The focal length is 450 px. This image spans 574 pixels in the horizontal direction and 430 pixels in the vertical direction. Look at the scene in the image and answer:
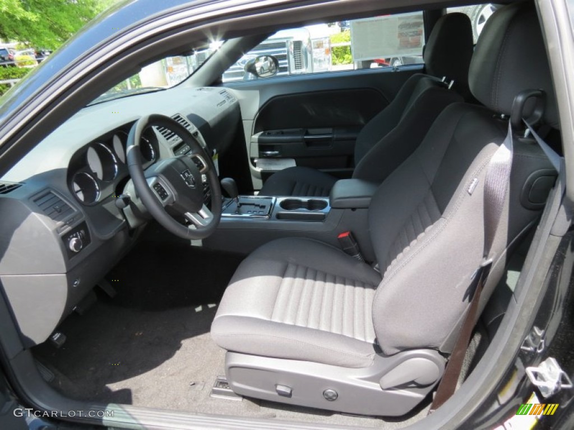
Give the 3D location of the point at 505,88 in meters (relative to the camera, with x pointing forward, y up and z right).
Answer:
(1.05, 0.30, 0.51)

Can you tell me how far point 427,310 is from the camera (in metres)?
1.19

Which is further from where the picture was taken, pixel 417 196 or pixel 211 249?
pixel 211 249

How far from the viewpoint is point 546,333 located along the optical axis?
95 centimetres

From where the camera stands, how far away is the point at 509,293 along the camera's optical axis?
1.19 metres

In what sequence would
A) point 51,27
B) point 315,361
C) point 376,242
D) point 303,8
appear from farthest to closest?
point 51,27
point 376,242
point 315,361
point 303,8

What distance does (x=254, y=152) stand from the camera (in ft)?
10.8

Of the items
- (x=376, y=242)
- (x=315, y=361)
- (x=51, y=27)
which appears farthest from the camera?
(x=51, y=27)

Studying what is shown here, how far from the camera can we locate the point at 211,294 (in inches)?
86.4

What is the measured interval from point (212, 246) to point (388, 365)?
1093 mm

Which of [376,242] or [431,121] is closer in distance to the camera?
[376,242]

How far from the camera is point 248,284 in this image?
1.55 metres

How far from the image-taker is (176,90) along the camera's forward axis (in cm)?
292

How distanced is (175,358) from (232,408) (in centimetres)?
42

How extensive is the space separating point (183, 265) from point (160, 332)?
0.33 metres

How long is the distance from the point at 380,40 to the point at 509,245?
2315 mm

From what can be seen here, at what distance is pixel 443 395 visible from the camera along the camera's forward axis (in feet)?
4.02

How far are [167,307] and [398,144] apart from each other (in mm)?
1353

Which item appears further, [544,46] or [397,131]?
[397,131]

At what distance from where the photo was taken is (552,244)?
0.90 meters

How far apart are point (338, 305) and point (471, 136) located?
67 cm

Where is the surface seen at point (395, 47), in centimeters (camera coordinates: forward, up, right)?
(304, 113, 73)

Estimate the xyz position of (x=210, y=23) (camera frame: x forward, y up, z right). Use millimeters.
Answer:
(947, 405, -161)
